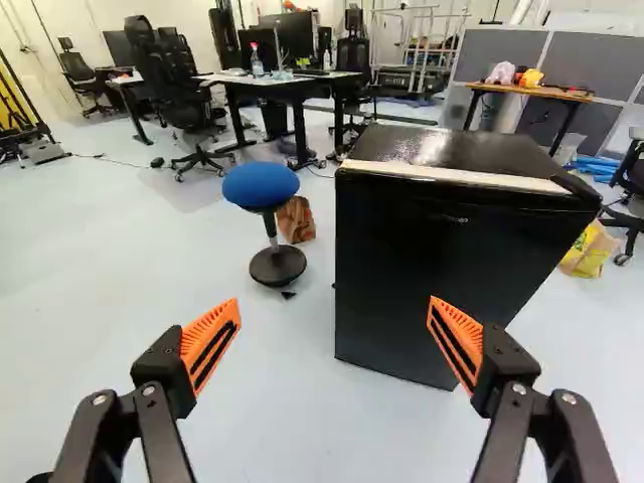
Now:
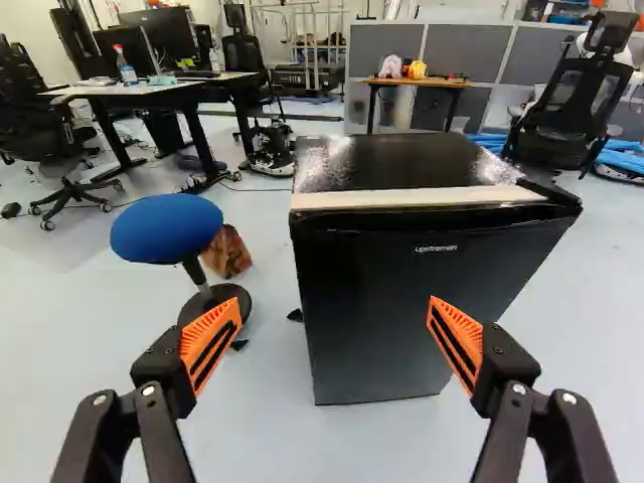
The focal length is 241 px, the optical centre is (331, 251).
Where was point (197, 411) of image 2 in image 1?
[247, 331]
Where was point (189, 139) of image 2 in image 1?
[292, 128]
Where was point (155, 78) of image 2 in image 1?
[276, 73]
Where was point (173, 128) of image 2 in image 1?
[282, 117]
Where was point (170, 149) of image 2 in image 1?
[276, 135]
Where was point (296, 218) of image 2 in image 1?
[340, 177]
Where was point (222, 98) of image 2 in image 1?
[326, 94]
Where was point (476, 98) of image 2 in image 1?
[600, 115]
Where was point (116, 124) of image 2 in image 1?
[240, 110]
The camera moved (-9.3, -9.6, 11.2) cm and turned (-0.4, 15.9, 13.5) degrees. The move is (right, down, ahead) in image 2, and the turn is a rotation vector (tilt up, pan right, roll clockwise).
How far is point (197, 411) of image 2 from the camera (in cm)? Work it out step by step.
Same point in image 1: (247, 331)
Lens distortion: small
Without the rotation = (247, 331) rotated by (0.4, -15.9, -13.5) degrees = (188, 368)
Shift in y = 368 - 411 = -43 px
Pixels from centre = 368 - 251 = 117 px
Depth = (focal length * move down - pixels from centre * move ahead) / shift = (241 * (-9.6) - 117 * 11.2) / (-43) = (-2313.6 - 1310.4) / (-43) = -3624 / (-43) = 84.3 cm
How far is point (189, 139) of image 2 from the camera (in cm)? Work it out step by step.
Same point in image 1: (292, 128)
Lens distortion: small
Without the rotation = (292, 128) rotated by (0.4, -15.9, -13.5) degrees = (186, 135)
Shift in y = 135 - 139 = -4 px, too small to triangulate
Depth by eye: about 320.5 cm
